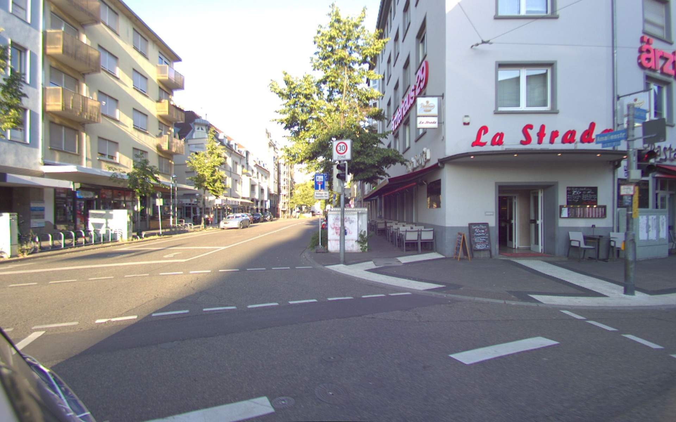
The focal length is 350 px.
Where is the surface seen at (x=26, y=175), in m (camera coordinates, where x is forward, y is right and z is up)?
(18.06, -15.77, 1.71)

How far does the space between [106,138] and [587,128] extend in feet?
90.1

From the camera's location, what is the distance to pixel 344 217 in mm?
13200

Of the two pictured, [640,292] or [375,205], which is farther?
[375,205]

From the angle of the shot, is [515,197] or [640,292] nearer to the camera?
[640,292]

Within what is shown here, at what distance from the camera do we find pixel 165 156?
3287 cm

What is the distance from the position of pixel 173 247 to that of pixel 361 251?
29.5ft

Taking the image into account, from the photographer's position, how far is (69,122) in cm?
2112

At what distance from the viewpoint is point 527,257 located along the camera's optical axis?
11.4 meters

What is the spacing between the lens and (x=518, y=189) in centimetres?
1204

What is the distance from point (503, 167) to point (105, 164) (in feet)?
81.7

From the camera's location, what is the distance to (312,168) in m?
30.6

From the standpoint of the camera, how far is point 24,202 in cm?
1834

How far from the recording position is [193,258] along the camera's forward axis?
1212 cm

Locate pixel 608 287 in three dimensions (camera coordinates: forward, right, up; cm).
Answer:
(768, 603, -166)

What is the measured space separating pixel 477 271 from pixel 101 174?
21.6 metres

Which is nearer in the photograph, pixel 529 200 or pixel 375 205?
pixel 529 200

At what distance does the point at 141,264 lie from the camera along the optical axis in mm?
10639

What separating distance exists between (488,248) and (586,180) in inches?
153

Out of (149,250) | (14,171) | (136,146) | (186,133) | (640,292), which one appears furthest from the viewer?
(186,133)

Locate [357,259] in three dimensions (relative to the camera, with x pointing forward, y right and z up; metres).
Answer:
(12.00, 0.86, -1.63)

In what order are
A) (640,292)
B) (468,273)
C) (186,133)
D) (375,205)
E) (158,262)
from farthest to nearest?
1. (186,133)
2. (375,205)
3. (158,262)
4. (468,273)
5. (640,292)

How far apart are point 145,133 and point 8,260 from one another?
19.4m
